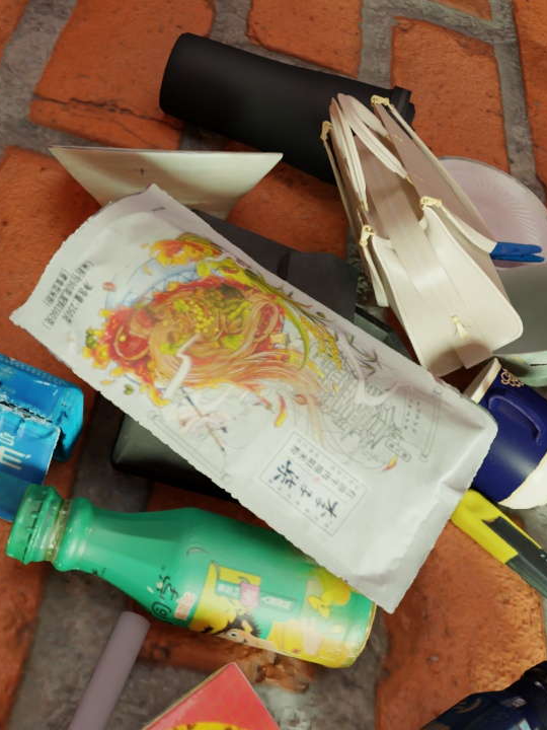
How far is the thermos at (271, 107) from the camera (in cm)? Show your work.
Edge pixels: (168, 57), (411, 120)
Physical size across the view ≈ 22.4 cm
Apparent size = √((411 - 168)² + (120 - 57)²) = 251 px
Focal length ≈ 930 px
Distance from the camera = focal length · physical size / apparent size = 930 · 22.4 / 251 = 83.0 cm
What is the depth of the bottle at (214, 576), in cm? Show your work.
Edge pixels: (16, 513), (372, 625)
Physical size across the view ≈ 21.8 cm
Apparent size = √((372 - 16)² + (625 - 513)²) = 373 px
Distance from the camera = focal length · physical size / apparent size = 930 · 21.8 / 373 = 54.4 cm
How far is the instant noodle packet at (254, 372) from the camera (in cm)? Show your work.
Edge pixels: (57, 249), (447, 523)
Physical size across the view ≈ 27.8 cm
Apparent size = √((447 - 57)² + (523 - 249)²) = 477 px
Distance from the camera = focal length · physical size / apparent size = 930 · 27.8 / 477 = 54.2 cm
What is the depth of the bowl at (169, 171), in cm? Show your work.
Edge pixels: (48, 149), (282, 157)
Physical size across the view ≈ 17.9 cm
Apparent size = √((282 - 48)² + (157 - 149)²) = 234 px
Distance from the camera = focal length · physical size / apparent size = 930 · 17.9 / 234 = 71.1 cm
